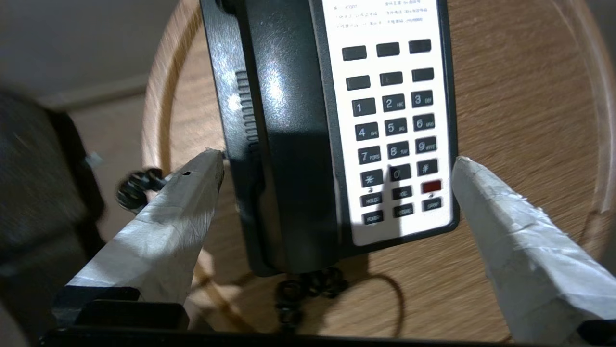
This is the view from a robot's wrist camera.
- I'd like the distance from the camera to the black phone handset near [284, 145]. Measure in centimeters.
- Around 14.6 centimeters.
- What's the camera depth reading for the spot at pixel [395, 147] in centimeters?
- Its depth is about 19.7 centimeters.
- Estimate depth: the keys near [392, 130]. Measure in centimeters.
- It's roughly 19.5 centimeters from the lens.
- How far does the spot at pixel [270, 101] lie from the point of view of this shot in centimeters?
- 14.1 centimeters from the camera.
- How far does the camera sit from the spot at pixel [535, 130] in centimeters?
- Looks like 26.5 centimeters.
